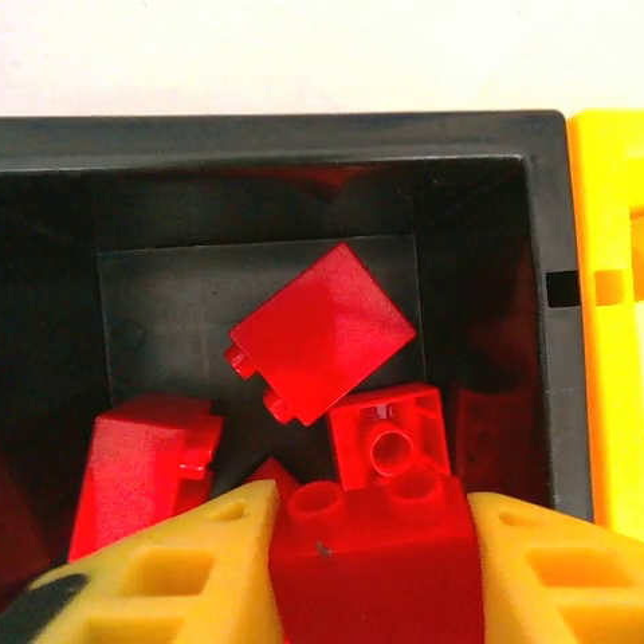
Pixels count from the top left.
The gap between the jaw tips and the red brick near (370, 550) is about 21 mm.
